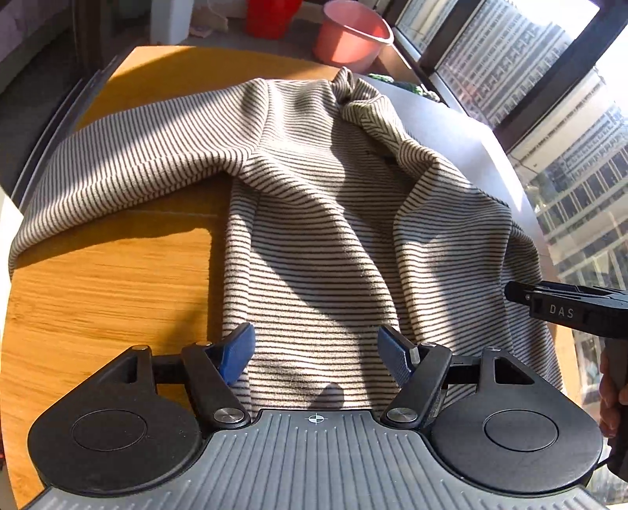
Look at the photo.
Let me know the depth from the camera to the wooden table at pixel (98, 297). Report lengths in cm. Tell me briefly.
Maybe 13.9cm.
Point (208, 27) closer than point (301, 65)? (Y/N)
N
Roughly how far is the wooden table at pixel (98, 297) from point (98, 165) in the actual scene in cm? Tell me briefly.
It comes to 10.2cm.
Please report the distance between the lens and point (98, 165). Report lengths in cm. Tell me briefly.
About 16.7cm.
